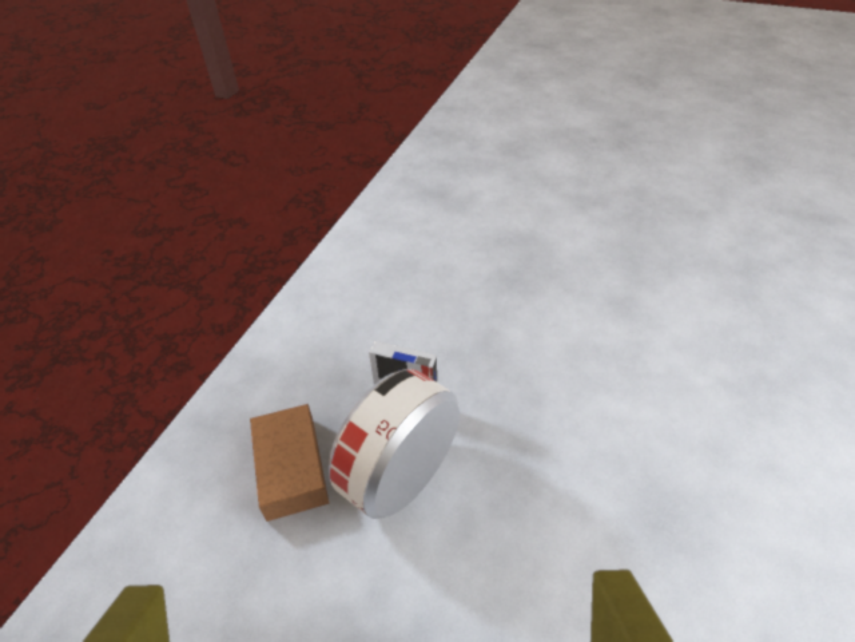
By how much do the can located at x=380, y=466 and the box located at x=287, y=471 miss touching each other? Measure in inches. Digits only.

0.4

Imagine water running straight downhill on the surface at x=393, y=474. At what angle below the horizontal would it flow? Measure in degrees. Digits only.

90

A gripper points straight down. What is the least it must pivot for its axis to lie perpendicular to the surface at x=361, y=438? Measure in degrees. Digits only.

35

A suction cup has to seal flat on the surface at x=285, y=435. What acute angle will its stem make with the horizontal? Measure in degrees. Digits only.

90

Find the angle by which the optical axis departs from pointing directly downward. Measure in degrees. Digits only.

43

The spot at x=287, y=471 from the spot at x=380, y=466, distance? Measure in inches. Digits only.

3.3

